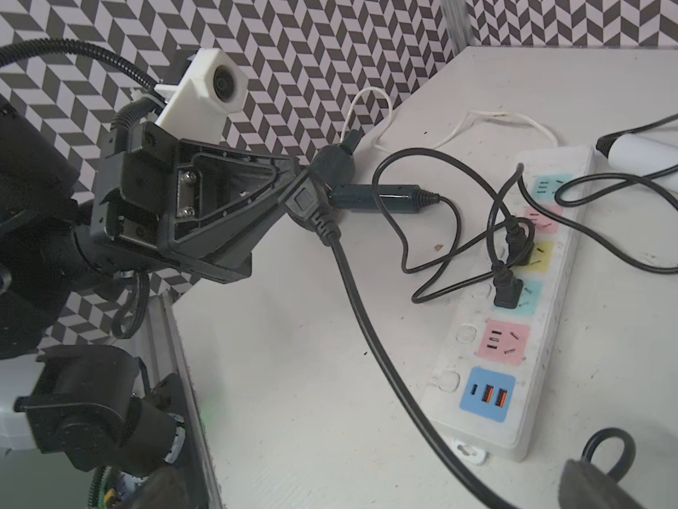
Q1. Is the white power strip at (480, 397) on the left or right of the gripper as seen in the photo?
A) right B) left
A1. A

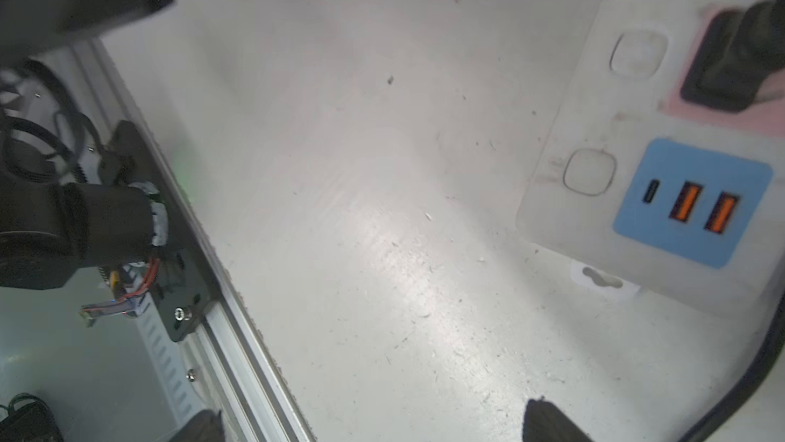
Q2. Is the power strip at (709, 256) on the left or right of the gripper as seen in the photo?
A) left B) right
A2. B

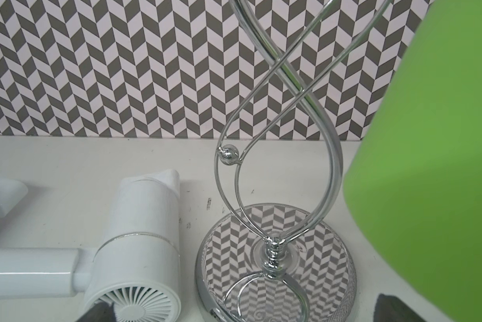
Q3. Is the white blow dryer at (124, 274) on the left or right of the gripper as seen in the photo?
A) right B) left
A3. B

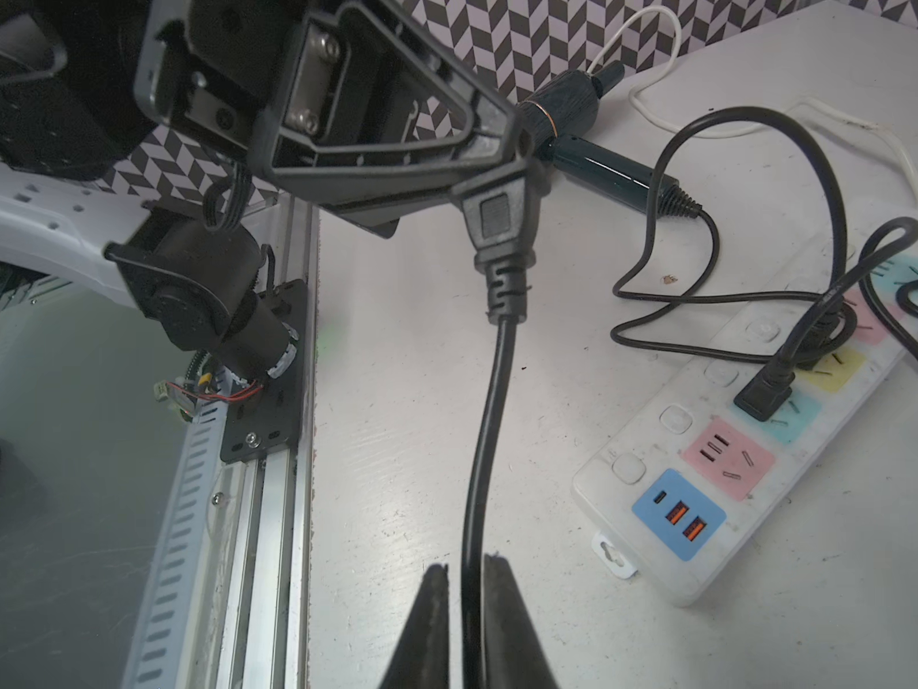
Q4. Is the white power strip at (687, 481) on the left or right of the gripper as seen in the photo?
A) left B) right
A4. B

